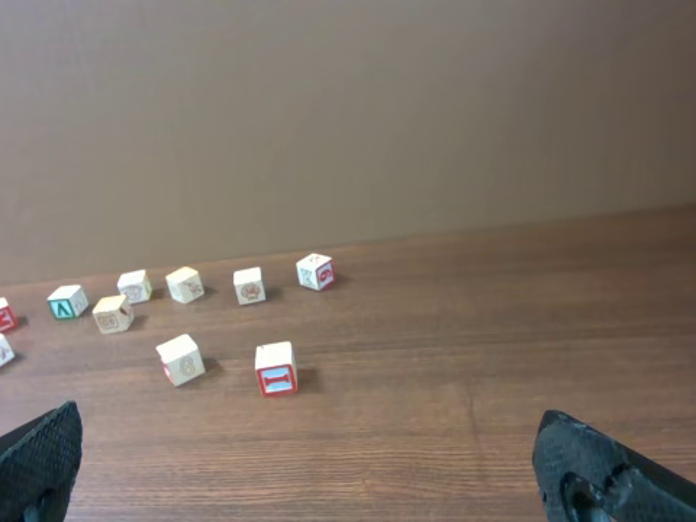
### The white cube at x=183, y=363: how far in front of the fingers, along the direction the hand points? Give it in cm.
Roughly 26.4 cm.

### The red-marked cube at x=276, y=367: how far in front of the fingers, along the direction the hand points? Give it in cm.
Roughly 23.3 cm.

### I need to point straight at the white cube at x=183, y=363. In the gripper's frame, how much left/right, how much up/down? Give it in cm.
Shift 11.1 cm left and 18.2 cm down.

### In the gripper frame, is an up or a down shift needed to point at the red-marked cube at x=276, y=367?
Go down.

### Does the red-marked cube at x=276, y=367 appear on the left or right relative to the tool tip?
I'm going with left.

